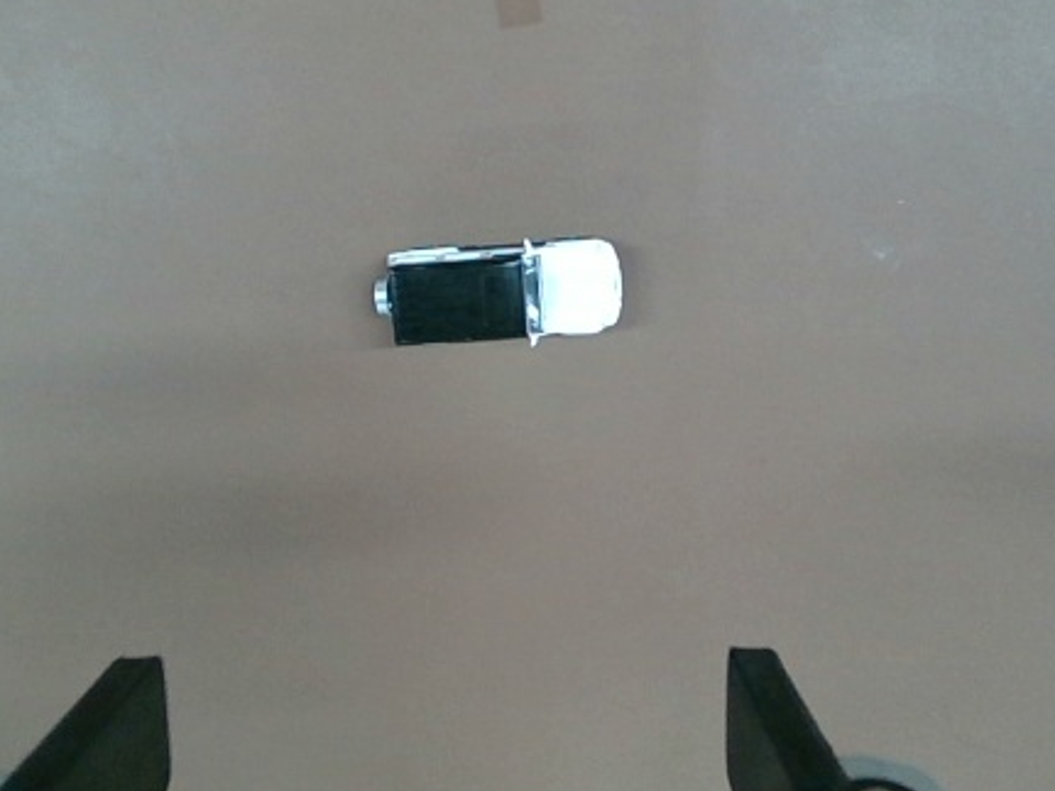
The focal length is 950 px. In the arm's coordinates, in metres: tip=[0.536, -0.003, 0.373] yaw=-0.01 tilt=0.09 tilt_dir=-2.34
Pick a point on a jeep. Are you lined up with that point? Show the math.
Jeep: at (505, 297)
Where the gripper would land: (533, 333)
Error right in the image ≈ -0.014 m
Error up in the image ≈ 0.020 m
Image right, in the arm's axes = (cos(yaw), sin(yaw)) = (cos(-0.01), sin(-0.01)) = (1.000, -0.010)
Image up, in the arm's axes = (-sin(yaw), cos(yaw)) = (0.010, 1.000)
Move = error right · image right + error up · image up = -0.014 · (1.000, -0.010) + 0.020 · (0.010, 1.000) = (-0.014, 0.020) m
Goal = tip + move = (0.536, -0.003) + (-0.014, 0.020) = (0.522, 0.017) m
Length of the move = √((-0.014)² + 0.020²) = 0.024 m
Lined up (within 0.02 m)? 0.024 ≥ 0.02, so no
